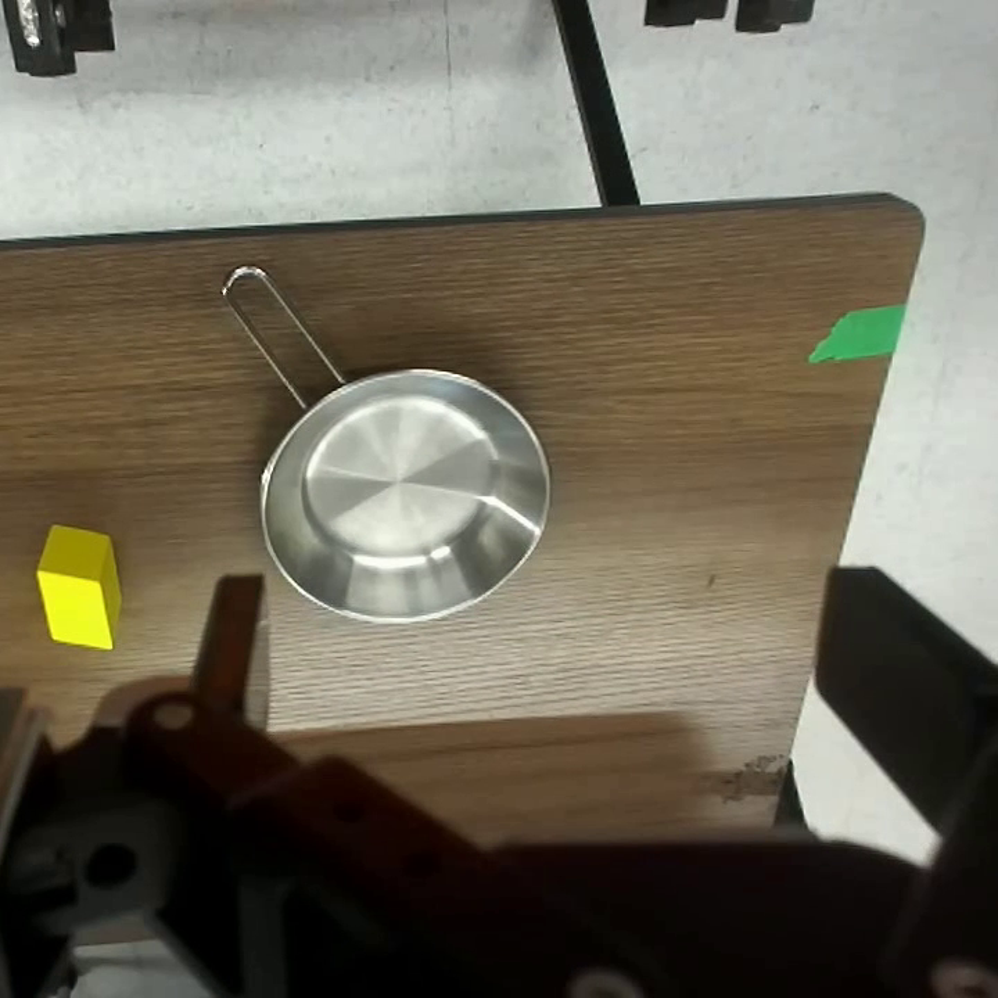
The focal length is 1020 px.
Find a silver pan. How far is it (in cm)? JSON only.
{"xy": [405, 480], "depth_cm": 48.5}
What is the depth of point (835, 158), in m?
1.080
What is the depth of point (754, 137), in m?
1.066
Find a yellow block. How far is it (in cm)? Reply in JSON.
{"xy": [79, 573], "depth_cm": 46.1}
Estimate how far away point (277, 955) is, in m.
0.099
